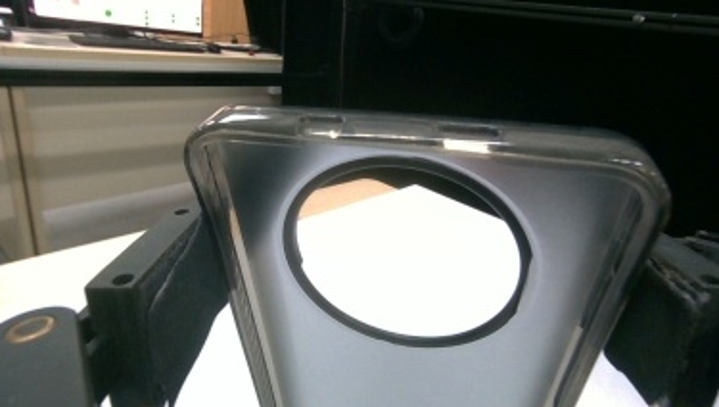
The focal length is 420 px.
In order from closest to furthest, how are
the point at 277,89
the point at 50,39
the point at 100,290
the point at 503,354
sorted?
the point at 100,290, the point at 503,354, the point at 50,39, the point at 277,89

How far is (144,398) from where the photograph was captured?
0.224ft

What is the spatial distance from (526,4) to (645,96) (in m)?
0.397

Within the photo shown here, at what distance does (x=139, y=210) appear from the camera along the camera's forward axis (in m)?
1.621

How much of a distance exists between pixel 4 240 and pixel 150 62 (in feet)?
2.366

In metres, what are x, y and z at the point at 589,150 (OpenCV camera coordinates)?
(0.036, -0.008, 0.065)

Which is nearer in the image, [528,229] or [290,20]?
[528,229]

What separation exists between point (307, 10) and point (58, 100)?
0.812 m

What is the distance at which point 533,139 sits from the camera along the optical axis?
0.066 metres

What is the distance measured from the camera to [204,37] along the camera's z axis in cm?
191.0

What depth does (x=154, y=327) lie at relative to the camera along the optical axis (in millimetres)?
66

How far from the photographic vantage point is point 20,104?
1.144m

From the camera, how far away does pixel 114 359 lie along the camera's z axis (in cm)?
6.6

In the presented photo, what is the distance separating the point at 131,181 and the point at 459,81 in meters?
1.197

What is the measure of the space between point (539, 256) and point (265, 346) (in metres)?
0.060

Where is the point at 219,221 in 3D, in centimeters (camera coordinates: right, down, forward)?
(-2.7, 0.3, 7.9)

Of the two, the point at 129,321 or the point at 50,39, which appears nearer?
the point at 129,321

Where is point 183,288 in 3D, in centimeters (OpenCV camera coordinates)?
(-3.2, 1.5, 7.5)

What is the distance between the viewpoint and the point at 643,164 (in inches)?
2.48

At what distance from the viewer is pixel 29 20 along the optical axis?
1.336m

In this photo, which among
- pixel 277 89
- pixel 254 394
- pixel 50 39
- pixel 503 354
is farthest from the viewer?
pixel 277 89

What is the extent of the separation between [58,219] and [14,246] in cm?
16.7

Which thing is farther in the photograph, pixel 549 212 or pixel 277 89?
pixel 277 89
